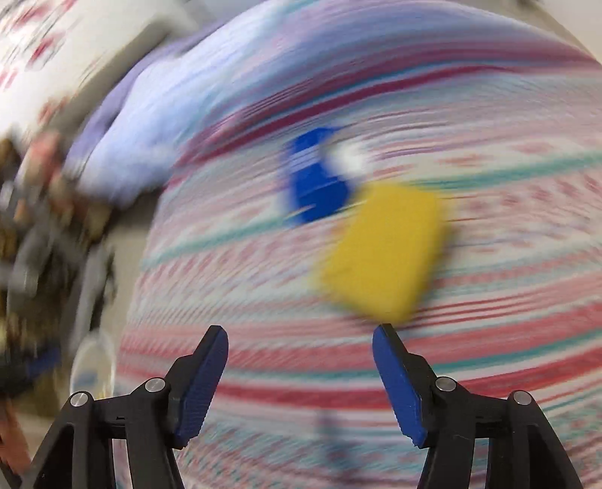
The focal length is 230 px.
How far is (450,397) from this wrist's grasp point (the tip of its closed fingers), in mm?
83

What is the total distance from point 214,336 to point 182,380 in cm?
2.8

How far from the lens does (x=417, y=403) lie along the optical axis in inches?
2.41

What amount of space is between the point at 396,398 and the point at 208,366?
70 millimetres

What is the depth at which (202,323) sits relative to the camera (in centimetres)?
21.7

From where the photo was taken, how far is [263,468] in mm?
134

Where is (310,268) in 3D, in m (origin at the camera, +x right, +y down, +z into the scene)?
(0.006, 0.013, 0.189)

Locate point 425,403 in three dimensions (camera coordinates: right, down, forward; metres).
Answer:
(0.037, 0.046, 0.060)

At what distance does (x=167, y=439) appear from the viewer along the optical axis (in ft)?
0.16

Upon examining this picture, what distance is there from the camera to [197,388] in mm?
71

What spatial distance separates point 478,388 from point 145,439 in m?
0.16

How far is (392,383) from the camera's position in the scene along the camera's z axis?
0.268ft

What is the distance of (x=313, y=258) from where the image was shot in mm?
190

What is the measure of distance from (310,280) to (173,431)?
14.3 cm

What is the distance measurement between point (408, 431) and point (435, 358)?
0.259ft

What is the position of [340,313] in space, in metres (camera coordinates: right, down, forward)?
(0.025, 0.042, 0.165)

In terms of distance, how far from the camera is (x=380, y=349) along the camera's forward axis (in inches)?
3.81

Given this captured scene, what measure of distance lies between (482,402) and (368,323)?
100mm

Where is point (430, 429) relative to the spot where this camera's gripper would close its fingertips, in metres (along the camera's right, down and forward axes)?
(0.035, 0.014, -0.077)

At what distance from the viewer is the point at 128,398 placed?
56 mm
